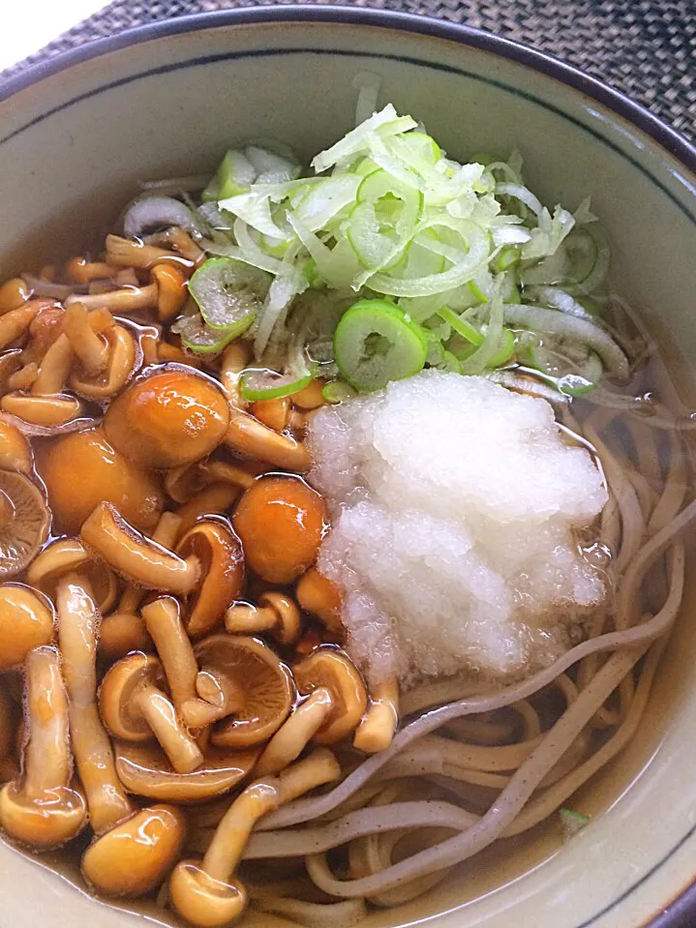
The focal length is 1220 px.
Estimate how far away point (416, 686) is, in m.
0.246
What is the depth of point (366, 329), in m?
0.256
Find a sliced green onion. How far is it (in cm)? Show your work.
Pixel: (378, 345)
Edges: (334, 343), (427, 347)
Size in the image = √((427 − 334)² + (347 − 343)²) = 93 px
Physical size ≈ 2.0 cm
Depth = focal length × physical size ÷ size in the image = 1220 × 2.0 ÷ 93 = 26.2 cm
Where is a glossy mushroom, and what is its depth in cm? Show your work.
Pixel: (107, 803)
Edges: (61, 580), (139, 893)
Size in the image = √((139 − 61)² + (893 − 580)²) = 323 px
Physical size ≈ 6.0 cm
Depth = focal length × physical size ÷ size in the image = 1220 × 6.0 ÷ 323 = 22.7 cm
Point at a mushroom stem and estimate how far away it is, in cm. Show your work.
Pixel: (85, 703)
Edges: (68, 574), (106, 827)
Size in the image = √((106 − 68)² + (827 − 574)²) = 256 px
Physical size ≈ 4.9 cm
Depth = focal length × physical size ÷ size in the image = 1220 × 4.9 ÷ 256 = 23.4 cm
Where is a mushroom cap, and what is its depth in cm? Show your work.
Pixel: (181, 786)
Edges: (117, 772), (247, 772)
Size in the image = 247 − 117 = 130 px
Physical size ≈ 2.4 cm
Depth = focal length × physical size ÷ size in the image = 1220 × 2.4 ÷ 130 = 22.5 cm
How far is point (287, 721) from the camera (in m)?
0.232
